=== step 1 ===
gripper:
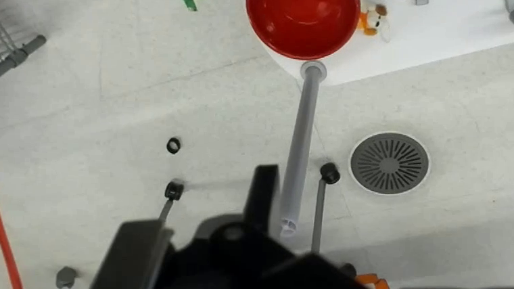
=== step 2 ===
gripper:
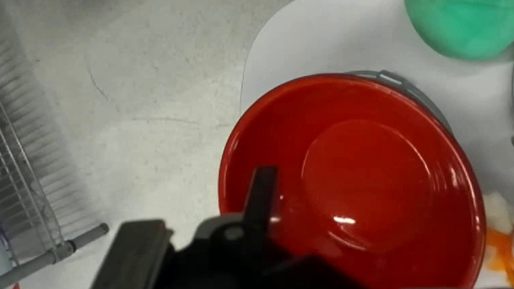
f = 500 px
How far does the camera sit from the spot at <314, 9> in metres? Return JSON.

{"answer_m": 0.35}

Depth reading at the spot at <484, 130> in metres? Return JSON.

{"answer_m": 0.31}

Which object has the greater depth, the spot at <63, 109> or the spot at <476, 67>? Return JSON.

{"answer": "spot at <63, 109>"}

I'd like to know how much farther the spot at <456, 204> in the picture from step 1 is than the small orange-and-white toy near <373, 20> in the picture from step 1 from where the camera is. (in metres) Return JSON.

{"answer_m": 0.71}

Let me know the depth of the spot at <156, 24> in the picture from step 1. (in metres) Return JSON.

{"answer_m": 1.33}

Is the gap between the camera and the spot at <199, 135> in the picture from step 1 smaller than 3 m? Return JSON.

{"answer": true}

